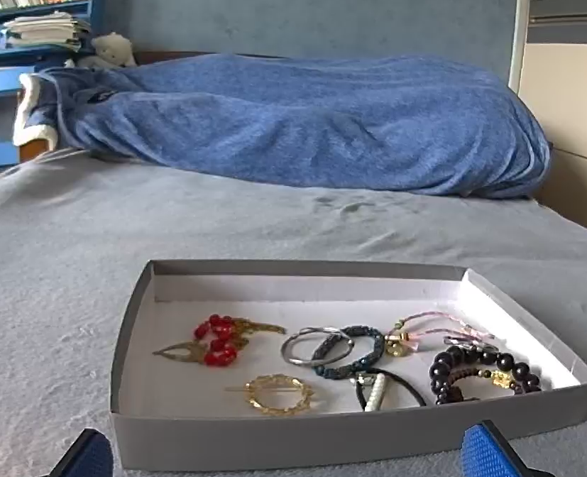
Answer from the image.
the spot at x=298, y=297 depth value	369 mm
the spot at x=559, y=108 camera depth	1649 mm
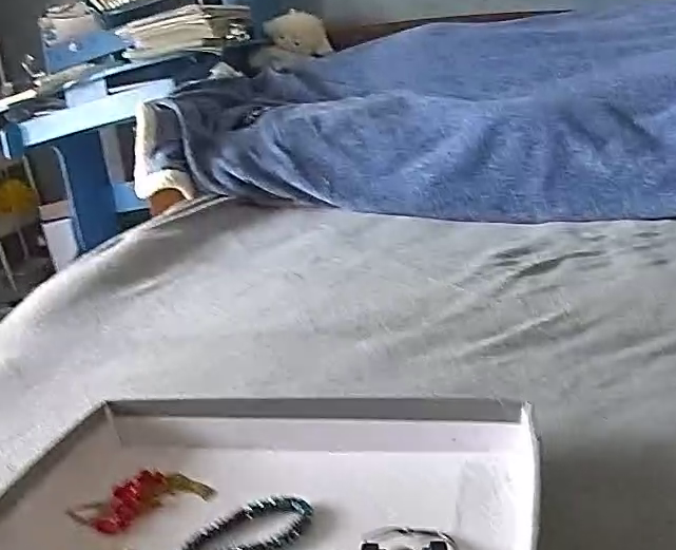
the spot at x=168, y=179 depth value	1152 mm
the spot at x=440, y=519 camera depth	312 mm
